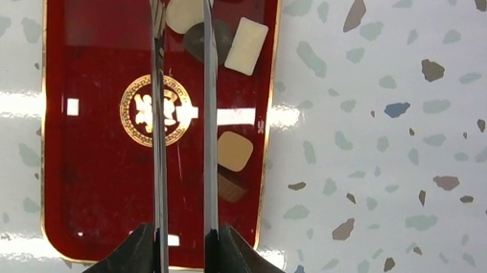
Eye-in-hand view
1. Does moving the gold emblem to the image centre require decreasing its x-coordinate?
no
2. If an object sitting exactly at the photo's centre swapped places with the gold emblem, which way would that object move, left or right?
left
